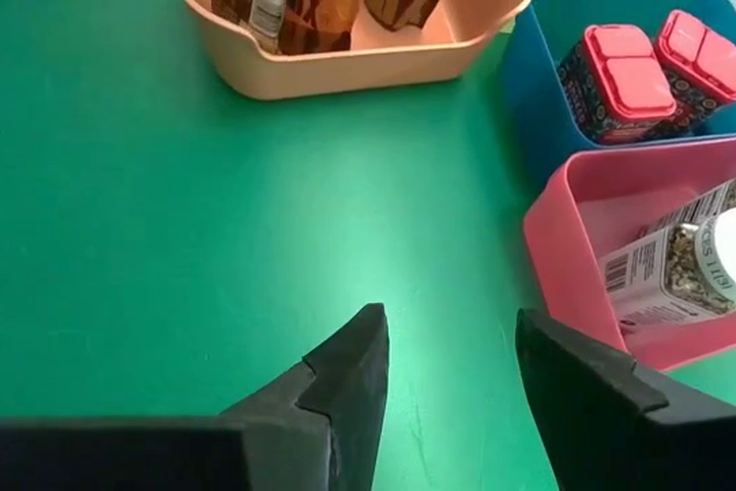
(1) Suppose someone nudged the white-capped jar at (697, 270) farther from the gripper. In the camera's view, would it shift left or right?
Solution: right
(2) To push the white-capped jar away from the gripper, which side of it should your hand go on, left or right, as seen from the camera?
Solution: left
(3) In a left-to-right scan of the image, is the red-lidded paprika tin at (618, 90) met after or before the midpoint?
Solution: after
